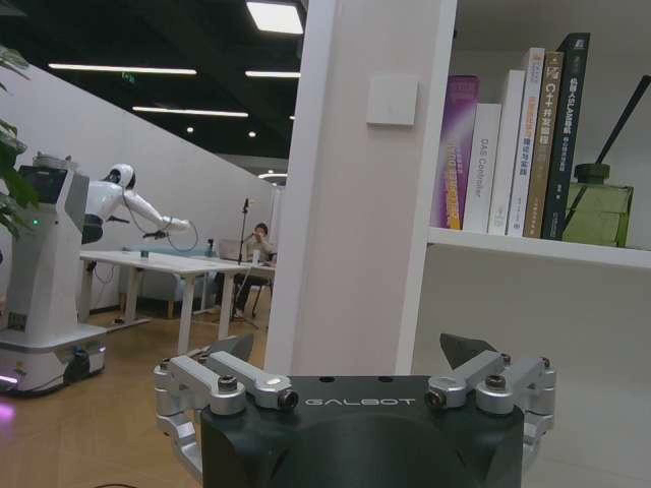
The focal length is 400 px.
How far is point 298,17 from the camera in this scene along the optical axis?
4.574 metres

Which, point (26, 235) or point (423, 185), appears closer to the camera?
point (423, 185)

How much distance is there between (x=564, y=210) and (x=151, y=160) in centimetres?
487.1

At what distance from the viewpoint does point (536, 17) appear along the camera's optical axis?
22.53 inches

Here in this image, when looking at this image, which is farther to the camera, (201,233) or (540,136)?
(201,233)

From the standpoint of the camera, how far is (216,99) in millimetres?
6506

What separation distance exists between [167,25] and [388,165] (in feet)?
17.816

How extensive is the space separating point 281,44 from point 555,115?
6.159 metres

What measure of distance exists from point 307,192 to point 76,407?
2151 millimetres

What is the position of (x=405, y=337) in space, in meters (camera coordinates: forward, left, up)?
(0.467, -0.093, -0.104)

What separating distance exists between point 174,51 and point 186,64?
0.930 ft

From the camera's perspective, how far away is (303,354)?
0.754m

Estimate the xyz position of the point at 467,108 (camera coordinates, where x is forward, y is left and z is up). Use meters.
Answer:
(0.514, -0.183, 0.181)

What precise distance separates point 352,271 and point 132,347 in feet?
9.998

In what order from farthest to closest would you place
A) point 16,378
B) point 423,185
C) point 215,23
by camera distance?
point 215,23 → point 16,378 → point 423,185

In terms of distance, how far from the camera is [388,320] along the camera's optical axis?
71.6cm

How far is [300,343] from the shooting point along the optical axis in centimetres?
75.5

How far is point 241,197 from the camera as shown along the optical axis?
630.9 centimetres

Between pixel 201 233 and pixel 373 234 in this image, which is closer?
pixel 373 234

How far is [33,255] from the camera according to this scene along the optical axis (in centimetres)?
217.4

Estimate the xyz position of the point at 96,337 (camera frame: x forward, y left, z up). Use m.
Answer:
(2.520, 1.452, -0.564)

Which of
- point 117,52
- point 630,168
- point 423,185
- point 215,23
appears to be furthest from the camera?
point 117,52

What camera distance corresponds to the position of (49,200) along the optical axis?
216.4 cm
